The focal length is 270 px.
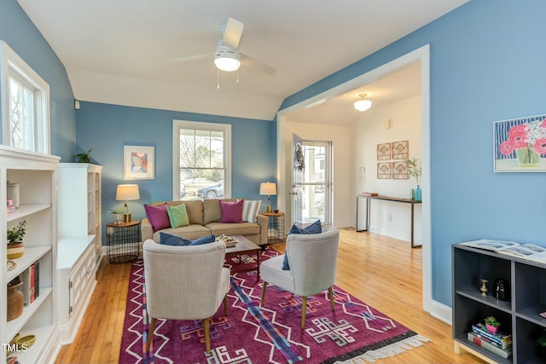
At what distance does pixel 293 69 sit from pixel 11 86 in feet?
10.3

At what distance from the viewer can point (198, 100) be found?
4.97 metres

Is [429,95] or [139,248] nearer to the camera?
[429,95]

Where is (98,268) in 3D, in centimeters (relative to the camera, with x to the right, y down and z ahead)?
(-251, 124, 390)

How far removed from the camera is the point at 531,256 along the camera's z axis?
168 cm

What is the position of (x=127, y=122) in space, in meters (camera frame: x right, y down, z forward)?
(-2.53, -1.04, 4.71)

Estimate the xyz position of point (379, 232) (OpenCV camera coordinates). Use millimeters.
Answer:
(2358, 1117, 6008)

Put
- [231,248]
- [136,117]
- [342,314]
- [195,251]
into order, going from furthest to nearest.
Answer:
1. [136,117]
2. [231,248]
3. [342,314]
4. [195,251]

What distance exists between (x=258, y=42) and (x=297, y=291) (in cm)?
266

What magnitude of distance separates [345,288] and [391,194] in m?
3.17

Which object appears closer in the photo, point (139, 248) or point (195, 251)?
point (195, 251)

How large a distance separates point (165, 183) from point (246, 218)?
5.35 ft

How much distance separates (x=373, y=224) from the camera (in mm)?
6203

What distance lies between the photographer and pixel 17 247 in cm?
166

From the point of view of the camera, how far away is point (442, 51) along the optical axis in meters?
2.53

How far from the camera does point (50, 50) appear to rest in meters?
3.21

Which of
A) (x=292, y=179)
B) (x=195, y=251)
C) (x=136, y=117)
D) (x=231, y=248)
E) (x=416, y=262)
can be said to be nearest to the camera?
(x=195, y=251)

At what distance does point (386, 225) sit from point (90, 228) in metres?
5.39

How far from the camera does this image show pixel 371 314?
2576mm

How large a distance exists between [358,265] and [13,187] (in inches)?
152

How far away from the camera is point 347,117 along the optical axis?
21.0ft

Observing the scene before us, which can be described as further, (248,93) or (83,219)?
(248,93)

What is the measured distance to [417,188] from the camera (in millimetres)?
5047
